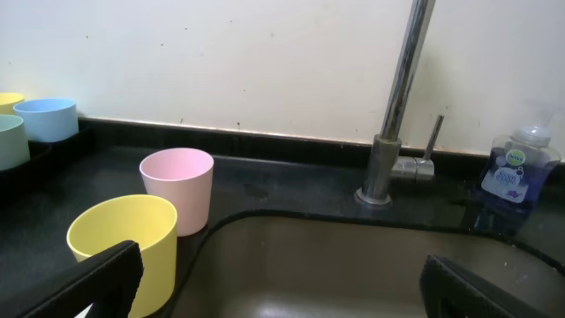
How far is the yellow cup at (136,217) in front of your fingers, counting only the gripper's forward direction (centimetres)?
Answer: ~13.5 cm.
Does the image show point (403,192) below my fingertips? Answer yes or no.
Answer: No.
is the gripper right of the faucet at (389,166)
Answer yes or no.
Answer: No.
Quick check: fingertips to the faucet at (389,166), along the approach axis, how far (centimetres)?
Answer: ~27.4 cm.
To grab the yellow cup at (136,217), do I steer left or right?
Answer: Left.
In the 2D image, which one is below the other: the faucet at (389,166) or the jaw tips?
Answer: The jaw tips.
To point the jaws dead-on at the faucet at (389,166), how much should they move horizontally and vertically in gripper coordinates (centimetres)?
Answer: 14.1 cm to the right, then 11.4 cm down.
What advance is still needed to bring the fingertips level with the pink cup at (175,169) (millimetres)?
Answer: ~231 mm.
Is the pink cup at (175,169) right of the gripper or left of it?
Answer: Left.
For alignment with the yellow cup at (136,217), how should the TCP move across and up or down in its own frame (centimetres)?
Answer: 13.5 cm to the left, then 9.3 cm down.
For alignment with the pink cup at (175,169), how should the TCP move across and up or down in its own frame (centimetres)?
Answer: 13.3 cm to the left, then 9.6 cm down.
